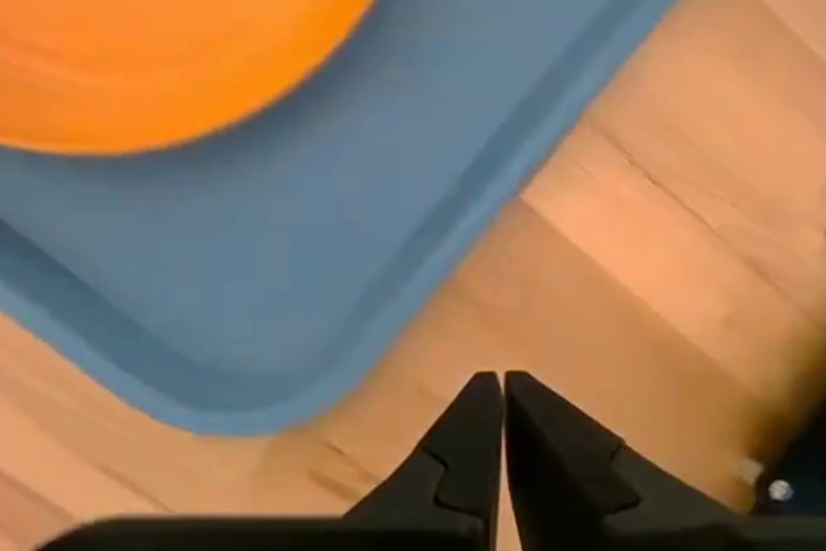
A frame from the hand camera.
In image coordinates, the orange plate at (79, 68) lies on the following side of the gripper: left.
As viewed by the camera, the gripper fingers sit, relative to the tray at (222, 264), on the right.
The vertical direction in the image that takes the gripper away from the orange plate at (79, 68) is down.
